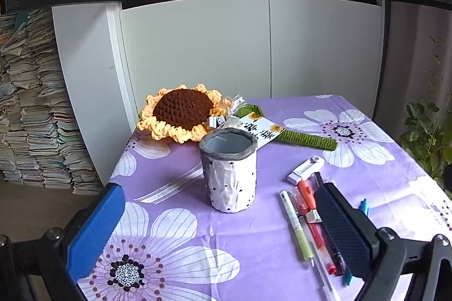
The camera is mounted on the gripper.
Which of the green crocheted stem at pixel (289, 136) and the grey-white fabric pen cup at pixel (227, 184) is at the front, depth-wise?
the grey-white fabric pen cup
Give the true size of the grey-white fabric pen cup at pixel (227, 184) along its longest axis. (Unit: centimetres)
about 11.7 cm
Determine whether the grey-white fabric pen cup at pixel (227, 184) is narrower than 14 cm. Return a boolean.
true
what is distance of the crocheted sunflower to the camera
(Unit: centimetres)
about 44.9 cm
